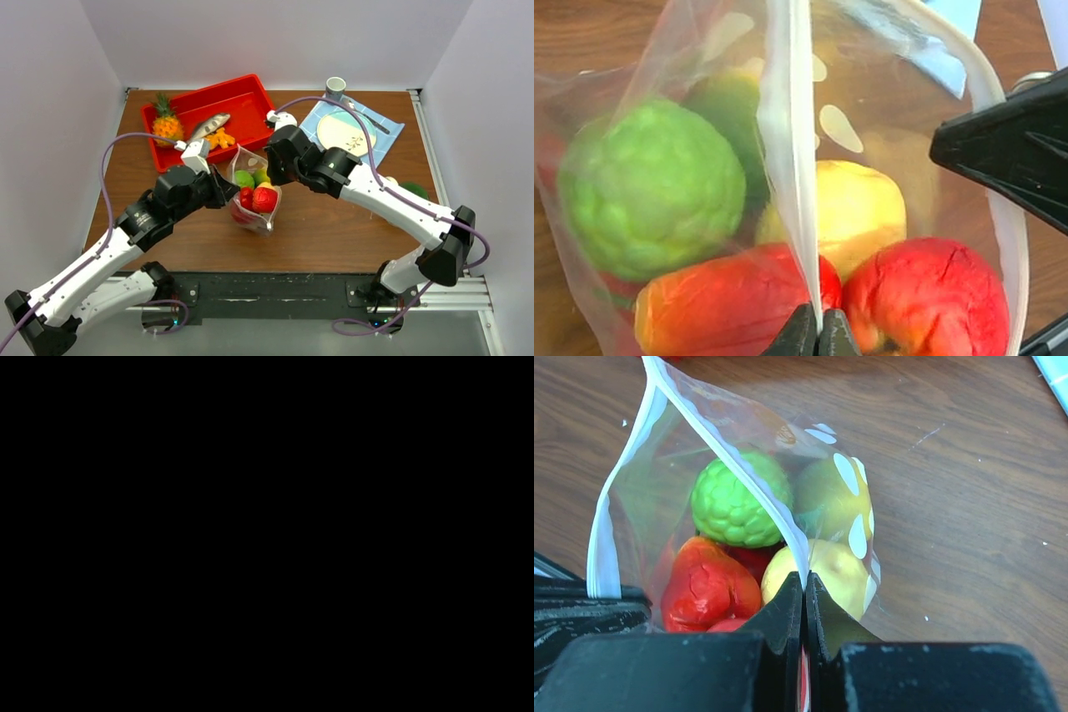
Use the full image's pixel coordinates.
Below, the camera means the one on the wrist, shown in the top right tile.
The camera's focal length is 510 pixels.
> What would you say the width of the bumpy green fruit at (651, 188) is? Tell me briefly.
Around 78mm across.
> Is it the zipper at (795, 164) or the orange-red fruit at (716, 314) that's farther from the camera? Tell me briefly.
The orange-red fruit, it's more distant.
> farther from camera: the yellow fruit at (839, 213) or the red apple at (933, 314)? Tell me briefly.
The yellow fruit lies farther out.
